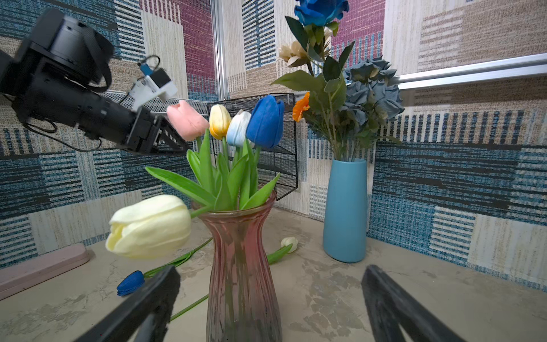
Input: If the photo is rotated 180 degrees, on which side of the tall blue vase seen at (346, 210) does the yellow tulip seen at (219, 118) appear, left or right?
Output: Right.
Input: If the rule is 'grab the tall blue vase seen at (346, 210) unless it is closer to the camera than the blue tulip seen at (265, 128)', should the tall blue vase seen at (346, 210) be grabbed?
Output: Yes.
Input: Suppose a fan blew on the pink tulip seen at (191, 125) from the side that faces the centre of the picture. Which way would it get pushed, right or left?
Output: Left.
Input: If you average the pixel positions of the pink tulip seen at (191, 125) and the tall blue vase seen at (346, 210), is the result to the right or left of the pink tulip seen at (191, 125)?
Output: Right.
